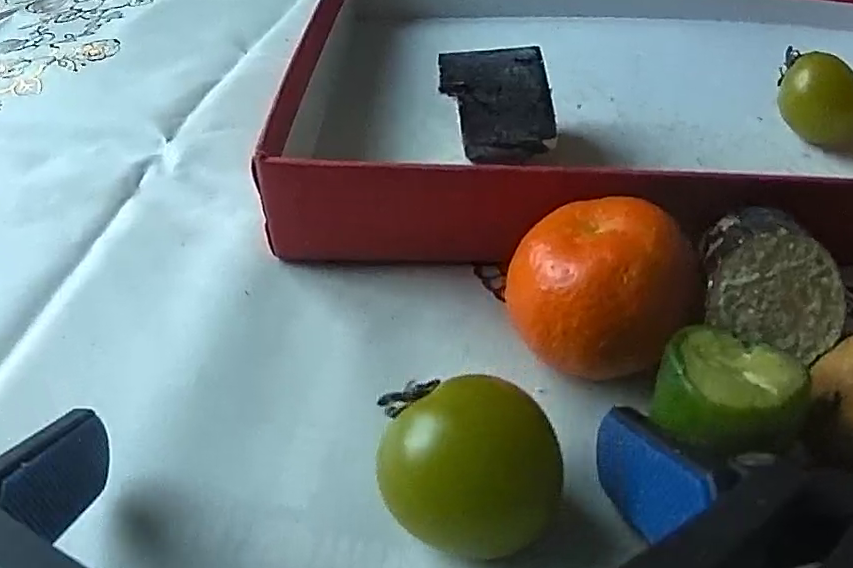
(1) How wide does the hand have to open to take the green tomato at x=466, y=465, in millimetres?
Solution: 33 mm
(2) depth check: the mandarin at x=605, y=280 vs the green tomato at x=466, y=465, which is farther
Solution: the mandarin
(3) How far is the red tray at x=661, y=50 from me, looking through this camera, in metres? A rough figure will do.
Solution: 0.30 m
